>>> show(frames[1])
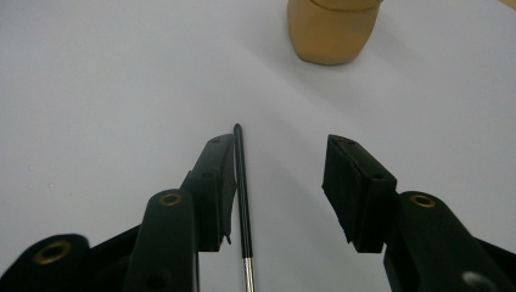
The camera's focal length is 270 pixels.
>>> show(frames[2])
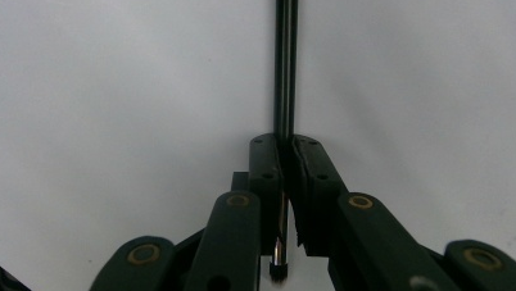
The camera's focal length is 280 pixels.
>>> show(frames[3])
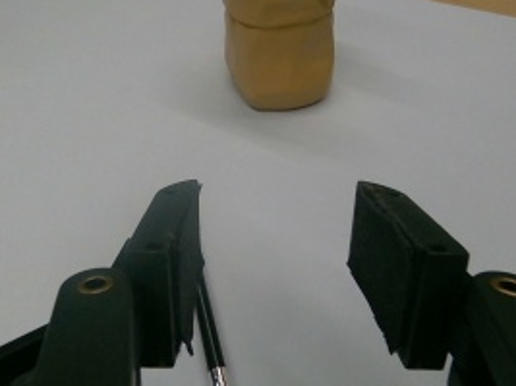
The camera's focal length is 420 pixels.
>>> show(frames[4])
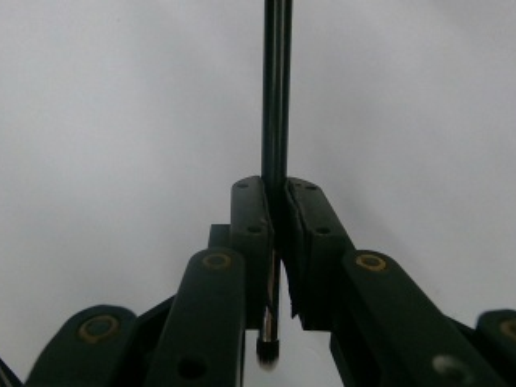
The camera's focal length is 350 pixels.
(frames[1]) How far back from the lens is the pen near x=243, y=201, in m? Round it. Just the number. 0.19
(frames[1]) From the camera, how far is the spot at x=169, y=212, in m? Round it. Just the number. 0.07
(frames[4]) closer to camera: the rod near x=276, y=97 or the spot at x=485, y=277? rod near x=276, y=97
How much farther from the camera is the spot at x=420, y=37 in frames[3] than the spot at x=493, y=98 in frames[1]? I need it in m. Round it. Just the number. 0.11
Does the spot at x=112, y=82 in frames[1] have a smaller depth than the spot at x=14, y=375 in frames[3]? No.
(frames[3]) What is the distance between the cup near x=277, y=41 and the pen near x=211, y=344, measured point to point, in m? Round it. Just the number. 0.17
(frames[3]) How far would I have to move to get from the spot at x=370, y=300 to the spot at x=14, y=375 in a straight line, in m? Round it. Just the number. 0.07
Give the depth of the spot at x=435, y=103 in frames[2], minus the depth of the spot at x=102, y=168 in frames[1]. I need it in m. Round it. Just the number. -0.10
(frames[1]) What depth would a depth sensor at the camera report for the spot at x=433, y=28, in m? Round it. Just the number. 0.27
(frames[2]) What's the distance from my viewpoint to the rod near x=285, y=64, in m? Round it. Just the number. 0.09
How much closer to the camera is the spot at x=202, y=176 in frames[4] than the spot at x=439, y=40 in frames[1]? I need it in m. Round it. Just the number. 0.10
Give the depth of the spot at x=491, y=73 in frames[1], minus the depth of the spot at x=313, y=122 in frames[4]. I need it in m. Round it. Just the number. 0.09
